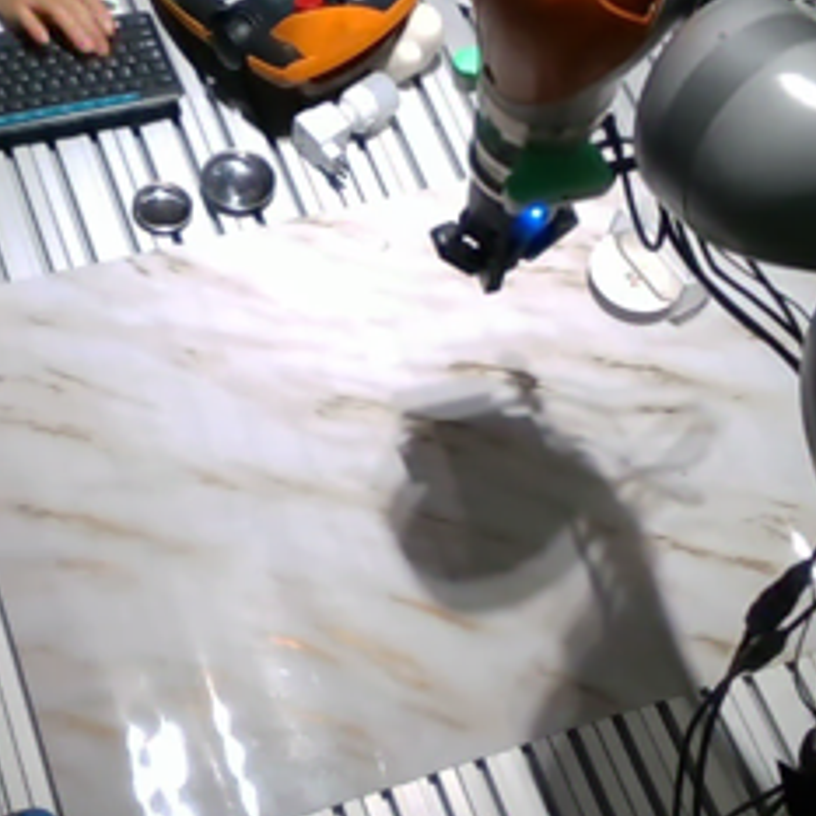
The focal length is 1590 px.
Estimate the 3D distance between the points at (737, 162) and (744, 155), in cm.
0.5
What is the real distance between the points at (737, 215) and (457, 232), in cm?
42.4
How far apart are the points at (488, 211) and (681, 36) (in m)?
0.34
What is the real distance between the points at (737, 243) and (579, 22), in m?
0.20
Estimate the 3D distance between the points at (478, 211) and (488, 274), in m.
0.10
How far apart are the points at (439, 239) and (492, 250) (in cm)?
4.7
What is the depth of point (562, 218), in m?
1.32
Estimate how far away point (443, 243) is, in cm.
129.5
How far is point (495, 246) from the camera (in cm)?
131.0
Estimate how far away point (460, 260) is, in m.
1.32
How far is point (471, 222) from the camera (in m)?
1.28
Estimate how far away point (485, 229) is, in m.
1.29
